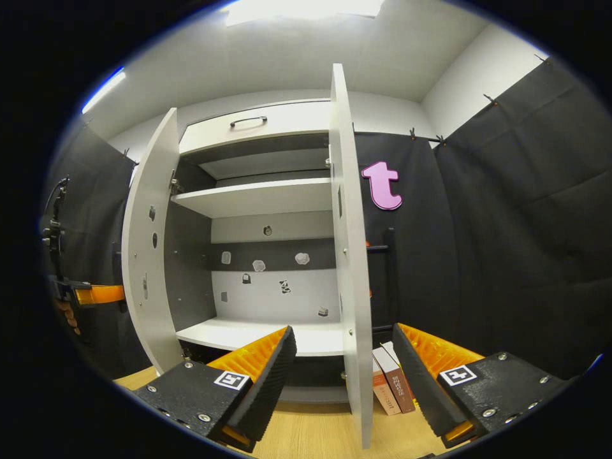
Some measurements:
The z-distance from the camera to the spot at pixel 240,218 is 0.49 meters.
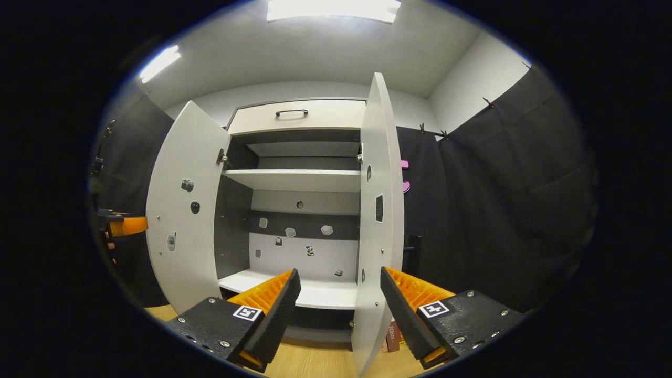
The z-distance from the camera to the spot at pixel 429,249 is 0.54 meters.
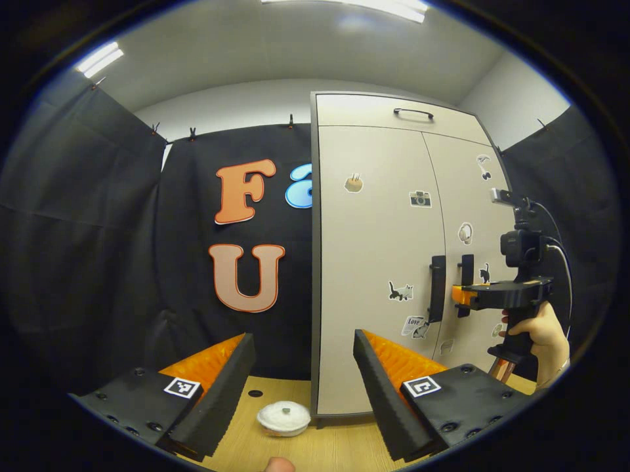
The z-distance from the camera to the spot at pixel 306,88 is 1.24 meters.
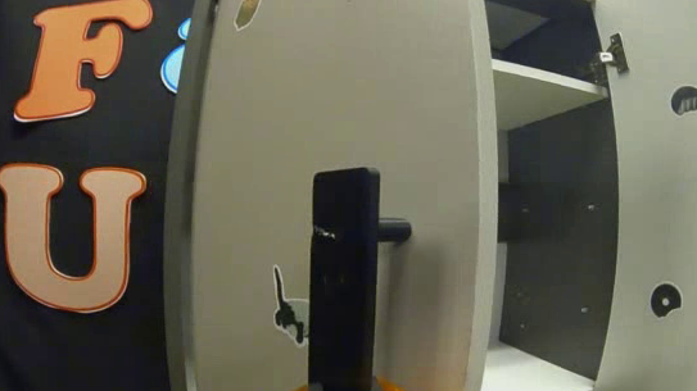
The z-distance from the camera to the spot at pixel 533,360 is 0.26 meters.
